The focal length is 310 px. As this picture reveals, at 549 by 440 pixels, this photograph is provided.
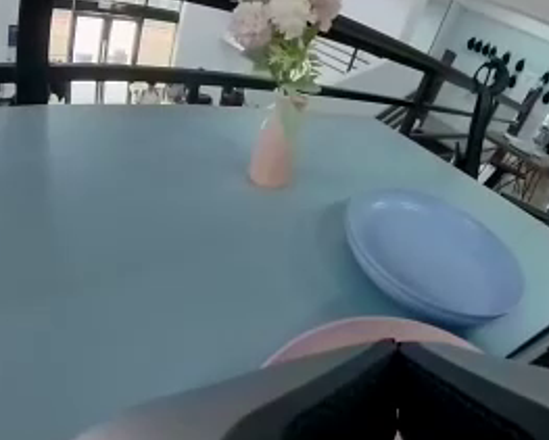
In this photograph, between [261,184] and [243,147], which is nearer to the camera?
[261,184]

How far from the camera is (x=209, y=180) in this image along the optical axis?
0.440 meters

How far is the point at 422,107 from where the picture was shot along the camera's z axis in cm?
132.0

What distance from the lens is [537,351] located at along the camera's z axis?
0.572ft

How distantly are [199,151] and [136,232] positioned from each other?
0.667 feet

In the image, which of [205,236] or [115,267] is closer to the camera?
[115,267]

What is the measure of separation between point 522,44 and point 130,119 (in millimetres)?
6154

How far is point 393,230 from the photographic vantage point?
0.411 metres

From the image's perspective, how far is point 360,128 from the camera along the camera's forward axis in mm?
825

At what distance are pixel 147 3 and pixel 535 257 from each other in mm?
8755

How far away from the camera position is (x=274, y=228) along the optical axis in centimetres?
38.8

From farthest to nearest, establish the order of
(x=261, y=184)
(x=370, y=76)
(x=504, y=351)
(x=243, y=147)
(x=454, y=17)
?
(x=454, y=17) > (x=370, y=76) > (x=243, y=147) > (x=261, y=184) > (x=504, y=351)

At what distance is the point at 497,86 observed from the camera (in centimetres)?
104.3

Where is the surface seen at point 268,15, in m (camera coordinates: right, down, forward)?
(-0.016, -0.177, 0.251)

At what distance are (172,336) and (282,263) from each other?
0.441 ft

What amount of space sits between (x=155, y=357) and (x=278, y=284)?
0.129m

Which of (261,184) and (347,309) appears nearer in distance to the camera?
(347,309)

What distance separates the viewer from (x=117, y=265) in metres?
0.295

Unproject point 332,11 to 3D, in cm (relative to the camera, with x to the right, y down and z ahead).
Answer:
(5.1, -23.0, 30.3)

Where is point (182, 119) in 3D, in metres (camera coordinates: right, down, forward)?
(-0.173, -0.177, 0.582)

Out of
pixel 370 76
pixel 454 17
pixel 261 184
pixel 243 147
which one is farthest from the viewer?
pixel 454 17

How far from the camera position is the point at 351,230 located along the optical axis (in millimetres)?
349

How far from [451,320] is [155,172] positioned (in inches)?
15.64
